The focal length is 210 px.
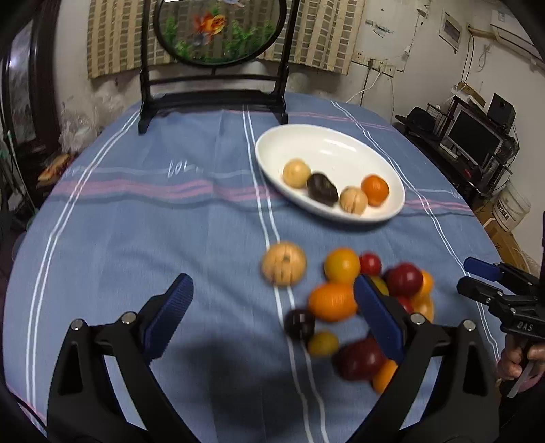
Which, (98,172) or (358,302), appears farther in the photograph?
(98,172)

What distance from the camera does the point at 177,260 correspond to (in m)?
0.192

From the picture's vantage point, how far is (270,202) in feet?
0.899

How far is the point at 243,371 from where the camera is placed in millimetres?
135

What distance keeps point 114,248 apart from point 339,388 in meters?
0.269

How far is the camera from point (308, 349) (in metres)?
0.149

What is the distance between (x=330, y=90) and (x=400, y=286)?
1.219 meters

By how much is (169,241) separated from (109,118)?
123.4 cm

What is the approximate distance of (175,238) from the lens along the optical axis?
0.213 m

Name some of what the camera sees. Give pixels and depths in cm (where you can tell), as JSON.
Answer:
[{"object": "tan fruit", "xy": [283, 263], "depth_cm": 18.8}, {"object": "round goldfish panel", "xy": [218, 30]}, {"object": "monitor", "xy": [473, 139]}, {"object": "white oval plate", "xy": [326, 143], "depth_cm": 39.3}, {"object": "orange", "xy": [374, 189], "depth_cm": 27.3}, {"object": "blue striped tablecloth", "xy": [153, 222], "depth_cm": 22.0}]

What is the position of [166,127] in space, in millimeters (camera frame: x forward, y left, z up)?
(388, 232, 194)

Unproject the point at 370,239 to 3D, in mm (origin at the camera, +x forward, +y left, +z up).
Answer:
(257, -130, -30)

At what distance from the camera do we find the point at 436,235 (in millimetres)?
278

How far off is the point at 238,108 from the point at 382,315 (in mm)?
561

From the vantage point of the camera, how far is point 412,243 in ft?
0.849

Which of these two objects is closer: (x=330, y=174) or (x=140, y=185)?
(x=140, y=185)

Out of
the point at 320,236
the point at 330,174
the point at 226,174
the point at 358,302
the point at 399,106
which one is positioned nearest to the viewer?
the point at 358,302

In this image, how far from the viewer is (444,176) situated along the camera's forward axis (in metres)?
0.440
